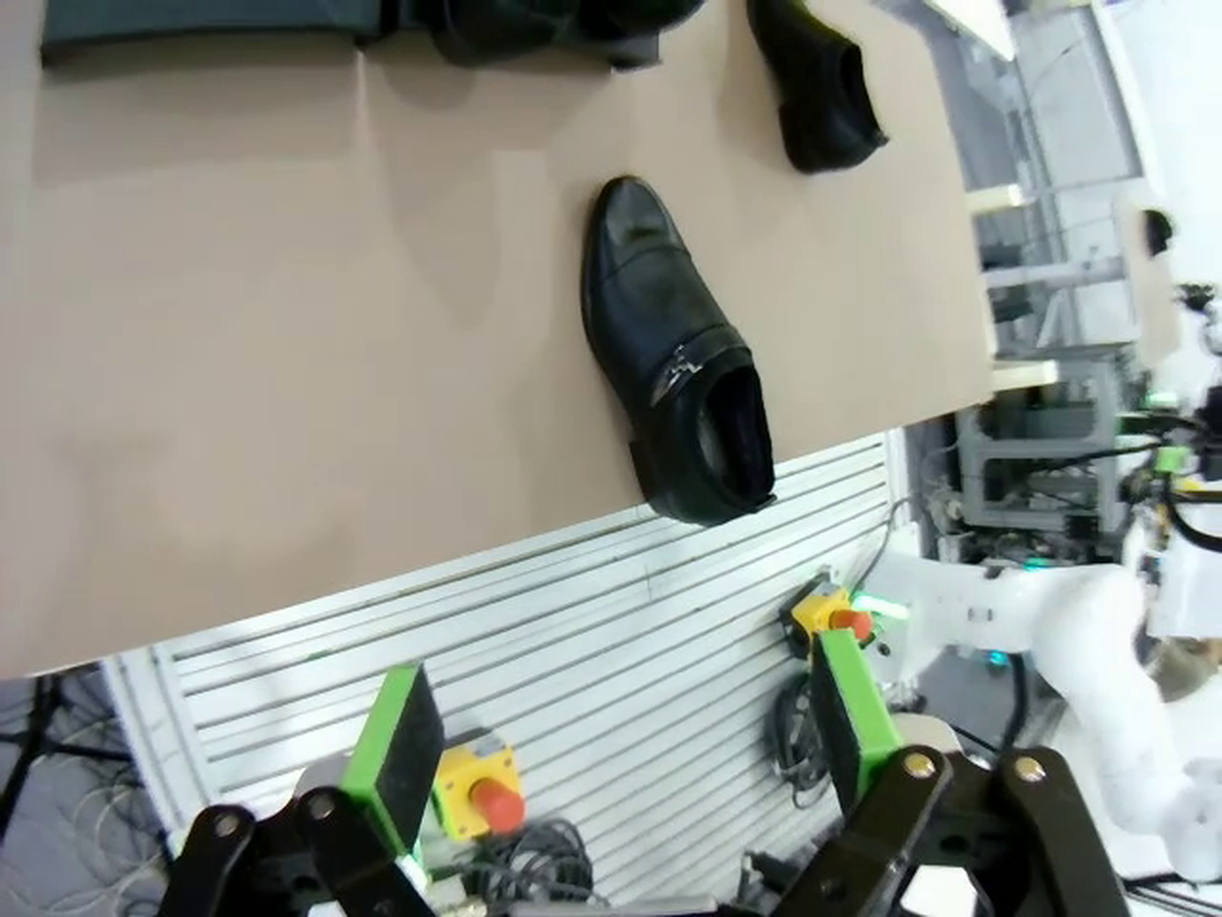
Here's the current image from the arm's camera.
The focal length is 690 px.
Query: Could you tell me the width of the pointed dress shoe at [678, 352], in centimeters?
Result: 10.4
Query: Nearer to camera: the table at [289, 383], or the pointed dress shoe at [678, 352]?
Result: table
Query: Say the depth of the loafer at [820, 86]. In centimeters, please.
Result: 59.5
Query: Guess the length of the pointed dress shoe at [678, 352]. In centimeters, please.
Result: 26.9
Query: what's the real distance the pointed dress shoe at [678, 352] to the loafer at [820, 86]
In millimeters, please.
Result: 354
